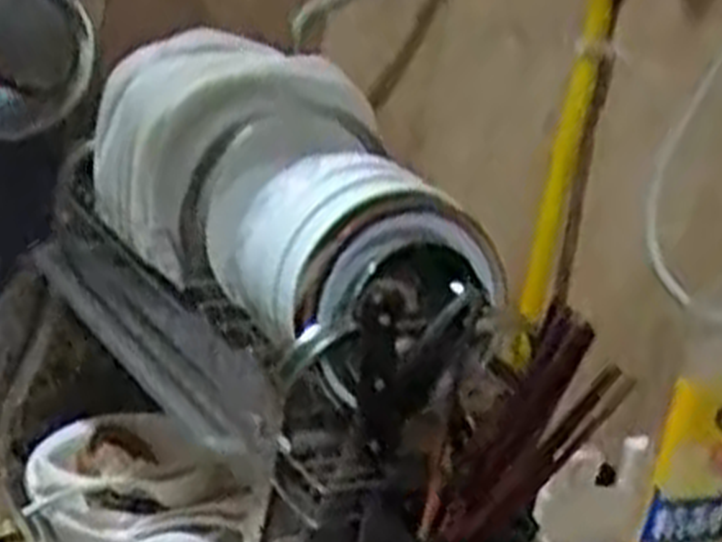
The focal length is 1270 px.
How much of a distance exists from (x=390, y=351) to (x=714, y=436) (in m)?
0.203

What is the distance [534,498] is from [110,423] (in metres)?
0.487

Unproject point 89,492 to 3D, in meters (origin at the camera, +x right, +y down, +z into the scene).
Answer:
(-0.225, 0.183, 1.030)

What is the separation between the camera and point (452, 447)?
2.422 feet

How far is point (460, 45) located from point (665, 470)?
0.422 m

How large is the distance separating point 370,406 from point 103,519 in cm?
38.1

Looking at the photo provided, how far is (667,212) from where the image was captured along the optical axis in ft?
2.355

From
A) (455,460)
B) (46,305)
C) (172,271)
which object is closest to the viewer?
(455,460)

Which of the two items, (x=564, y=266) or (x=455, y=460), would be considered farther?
(x=564, y=266)

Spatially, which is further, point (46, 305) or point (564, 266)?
point (46, 305)

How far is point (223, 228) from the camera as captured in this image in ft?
2.850

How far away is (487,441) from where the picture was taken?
0.736m

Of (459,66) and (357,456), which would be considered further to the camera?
(459,66)

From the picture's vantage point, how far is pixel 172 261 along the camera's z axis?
909 millimetres

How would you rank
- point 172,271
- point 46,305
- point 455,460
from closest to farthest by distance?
point 455,460, point 172,271, point 46,305

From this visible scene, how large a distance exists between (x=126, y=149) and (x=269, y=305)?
0.191 meters

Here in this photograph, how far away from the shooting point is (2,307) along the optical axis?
0.994 meters

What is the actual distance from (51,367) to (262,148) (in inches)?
12.97

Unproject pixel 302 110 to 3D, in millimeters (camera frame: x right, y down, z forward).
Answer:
(-40, -107, 855)

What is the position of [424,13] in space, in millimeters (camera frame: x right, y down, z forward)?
(49, -199, 1009)

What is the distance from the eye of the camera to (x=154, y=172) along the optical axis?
2.975ft

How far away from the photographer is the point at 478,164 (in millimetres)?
928

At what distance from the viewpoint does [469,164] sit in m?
0.935
